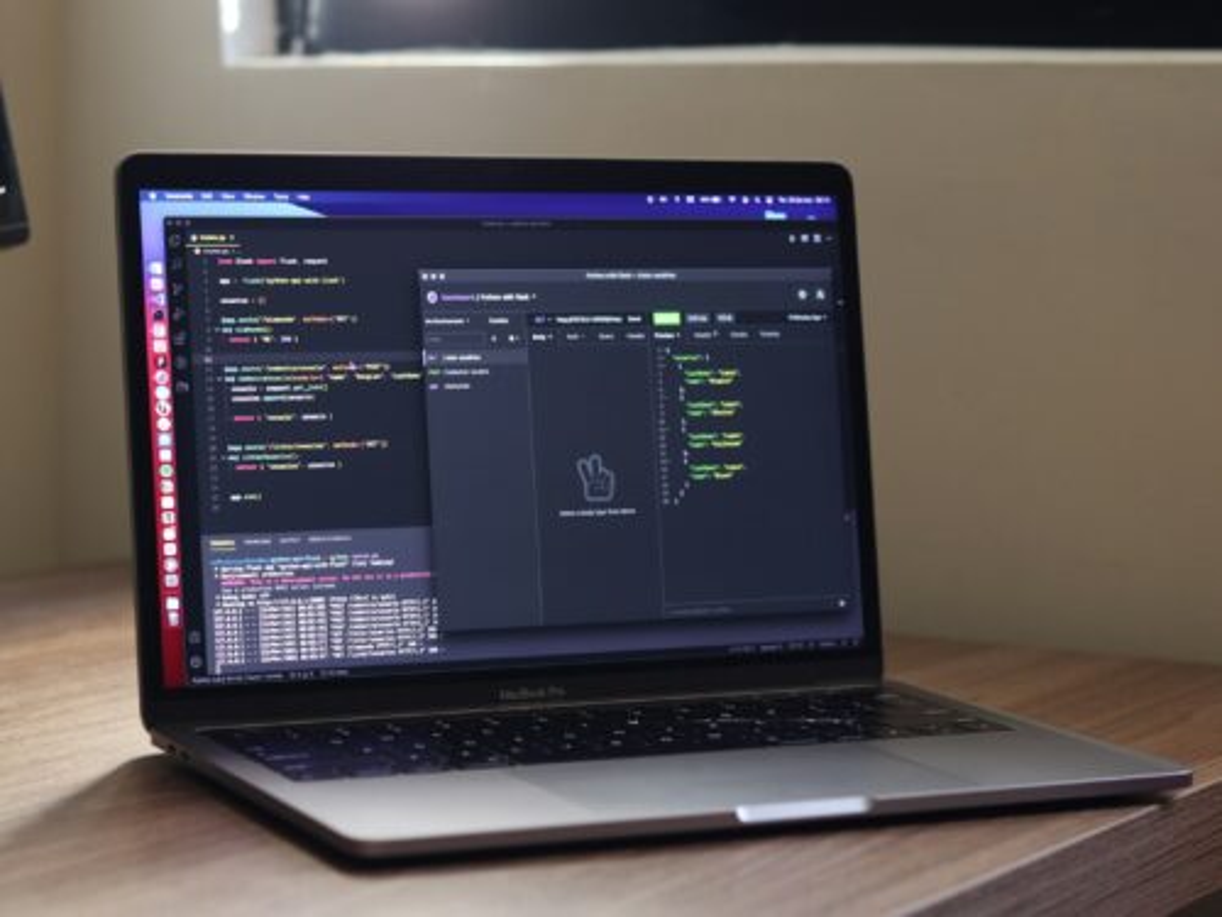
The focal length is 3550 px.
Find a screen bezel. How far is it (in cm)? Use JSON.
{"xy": [514, 676], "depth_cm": 126.2}
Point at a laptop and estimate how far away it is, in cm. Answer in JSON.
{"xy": [529, 507], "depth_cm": 127.3}
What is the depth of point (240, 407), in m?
1.244
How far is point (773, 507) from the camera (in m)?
1.302
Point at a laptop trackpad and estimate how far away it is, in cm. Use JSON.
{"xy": [739, 778], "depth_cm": 115.1}
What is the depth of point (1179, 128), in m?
1.424
